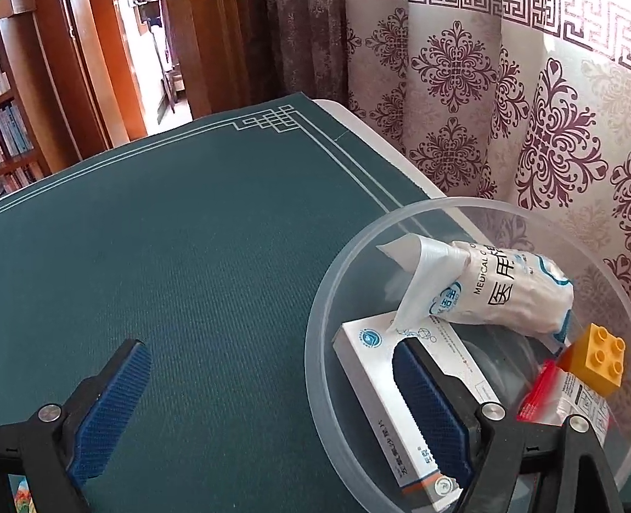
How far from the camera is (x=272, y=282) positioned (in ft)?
0.75

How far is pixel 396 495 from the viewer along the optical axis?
0.380 ft

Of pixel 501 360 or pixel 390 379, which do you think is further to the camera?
pixel 501 360

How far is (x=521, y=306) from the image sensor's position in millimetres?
154

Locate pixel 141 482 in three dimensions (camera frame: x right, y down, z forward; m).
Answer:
(-0.088, 0.123, 0.133)

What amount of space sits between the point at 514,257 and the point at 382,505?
135 mm

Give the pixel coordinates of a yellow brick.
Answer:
[597, 359]

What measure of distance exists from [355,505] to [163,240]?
0.770 feet

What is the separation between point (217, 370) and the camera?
184 mm

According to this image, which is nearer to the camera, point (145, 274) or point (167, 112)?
point (145, 274)

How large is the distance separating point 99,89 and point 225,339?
1.34 meters

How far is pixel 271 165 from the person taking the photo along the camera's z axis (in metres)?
0.33

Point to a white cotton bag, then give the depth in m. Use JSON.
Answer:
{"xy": [507, 291], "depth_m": 0.151}

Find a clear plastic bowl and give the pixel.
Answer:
[480,203]

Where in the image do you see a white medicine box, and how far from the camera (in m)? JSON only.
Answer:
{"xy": [375, 366], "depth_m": 0.148}

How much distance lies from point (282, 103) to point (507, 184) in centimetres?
31.4

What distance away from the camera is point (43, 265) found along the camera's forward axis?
9.38 inches

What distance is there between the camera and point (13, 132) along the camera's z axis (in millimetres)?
783

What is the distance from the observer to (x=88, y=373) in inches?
6.88

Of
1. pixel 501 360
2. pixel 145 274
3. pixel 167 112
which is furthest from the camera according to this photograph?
pixel 167 112

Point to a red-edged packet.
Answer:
(562, 400)

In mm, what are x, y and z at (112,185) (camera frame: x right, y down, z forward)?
(-222, -79, 318)

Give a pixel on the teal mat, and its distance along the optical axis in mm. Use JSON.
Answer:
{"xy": [161, 246], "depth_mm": 253}
